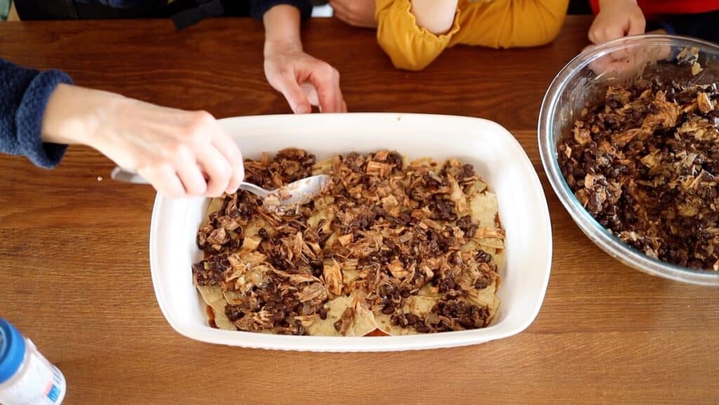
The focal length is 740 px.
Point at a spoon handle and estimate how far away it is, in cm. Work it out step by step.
Location: (140, 179)
Edges: (110, 174), (268, 193)
Span in pixels = sqrt((268 - 110)^2 + (193 - 174)^2) = 159 px
Actual span: about 12.7 cm
Depth = focal length * actual span / span in pixels = 740 * 12.7 / 159 = 59.1 cm
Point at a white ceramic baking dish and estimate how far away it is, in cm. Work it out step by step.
Location: (371, 137)
Edges: (149, 243), (543, 200)
Span in pixels = sqrt((543 - 149)^2 + (243 - 200)^2) = 396 px
Actual span: about 37.9 cm
Depth = focal length * actual span / span in pixels = 740 * 37.9 / 396 = 70.8 cm
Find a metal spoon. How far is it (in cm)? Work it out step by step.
Location: (267, 197)
Edges: (110, 175), (324, 190)
Span in pixels = sqrt((324 - 110)^2 + (190 - 175)^2) = 215 px
Actual span: about 21.3 cm
Depth = focal length * actual span / span in pixels = 740 * 21.3 / 215 = 73.3 cm
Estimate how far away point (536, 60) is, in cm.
82.0
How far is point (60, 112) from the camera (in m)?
0.58
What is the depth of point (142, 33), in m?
0.83
